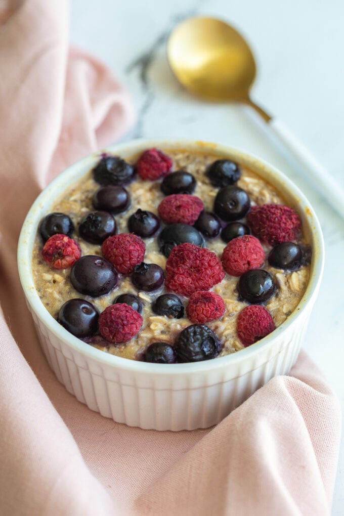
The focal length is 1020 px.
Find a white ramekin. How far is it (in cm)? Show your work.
Position in the image: (168, 381)
Endpoints: (55, 371), (321, 269)
Size in pixels = √((321 - 55)² + (371 - 269)²) = 285 px
True size ≈ 9.5 cm
Distance = focal length · true size / size in pixels = 1020 · 9.5 / 285 = 34.0 cm
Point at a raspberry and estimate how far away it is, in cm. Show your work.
Position in the image: (192, 269)
Endpoints: (166, 272), (221, 266)
Size in pixels = √((221 - 166)² + (272 - 266)²) = 55 px
True size ≈ 1.9 cm
Distance = focal length · true size / size in pixels = 1020 · 1.9 / 55 = 35.2 cm
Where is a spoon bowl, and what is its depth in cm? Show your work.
Position in the image: (212, 59)
Endpoints: (176, 29), (249, 91)
Size in pixels = √((249 - 176)² + (91 - 29)²) = 96 px
True size ≈ 4.3 cm
Distance = focal length · true size / size in pixels = 1020 · 4.3 / 96 = 45.7 cm
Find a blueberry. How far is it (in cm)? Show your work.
Position in the image: (93, 275)
Endpoints: (71, 271), (116, 280)
Size in pixels = √((116 - 71)² + (280 - 271)²) = 46 px
True size ≈ 1.6 cm
Distance = focal length · true size / size in pixels = 1020 · 1.6 / 46 = 35.5 cm
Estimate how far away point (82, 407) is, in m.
0.359
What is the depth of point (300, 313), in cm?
33.6
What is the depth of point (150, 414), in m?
0.345
